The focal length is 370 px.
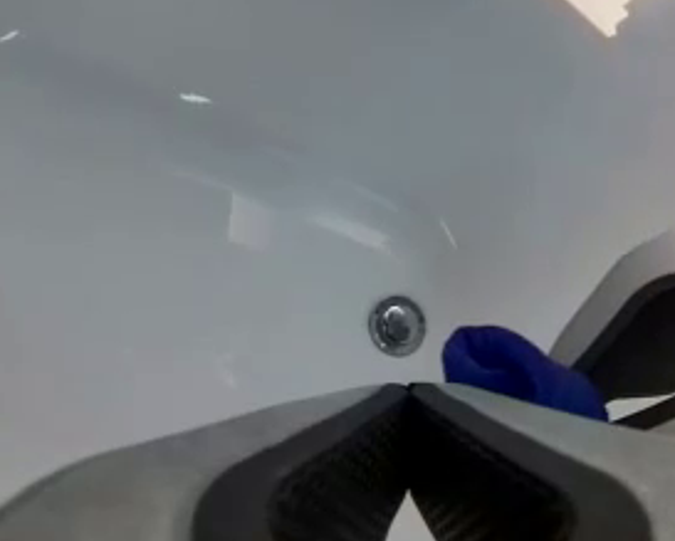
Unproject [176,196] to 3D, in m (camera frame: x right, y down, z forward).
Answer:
(-0.171, -0.074, 0.383)

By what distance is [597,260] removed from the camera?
1.082ft

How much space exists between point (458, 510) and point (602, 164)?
0.37m

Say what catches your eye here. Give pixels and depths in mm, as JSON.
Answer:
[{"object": "metal fitting", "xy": [396, 322], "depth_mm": 416}]

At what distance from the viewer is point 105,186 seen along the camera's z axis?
36.2 centimetres

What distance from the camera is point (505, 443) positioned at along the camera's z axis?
0.239ft

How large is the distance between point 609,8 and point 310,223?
0.38 m

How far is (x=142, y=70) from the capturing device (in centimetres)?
36.4

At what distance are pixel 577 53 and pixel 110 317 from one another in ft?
1.66

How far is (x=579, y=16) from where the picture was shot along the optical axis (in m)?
0.24

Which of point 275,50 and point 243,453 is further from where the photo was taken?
point 275,50

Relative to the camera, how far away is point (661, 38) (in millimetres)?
214

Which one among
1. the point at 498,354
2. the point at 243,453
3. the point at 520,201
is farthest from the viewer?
the point at 520,201

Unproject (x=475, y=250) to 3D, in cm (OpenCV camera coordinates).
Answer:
(16.5, -2.1, 42.6)

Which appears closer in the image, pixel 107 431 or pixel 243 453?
pixel 243 453

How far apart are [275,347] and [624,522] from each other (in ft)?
1.16

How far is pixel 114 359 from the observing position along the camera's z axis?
329mm

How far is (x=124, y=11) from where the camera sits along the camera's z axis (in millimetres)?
315
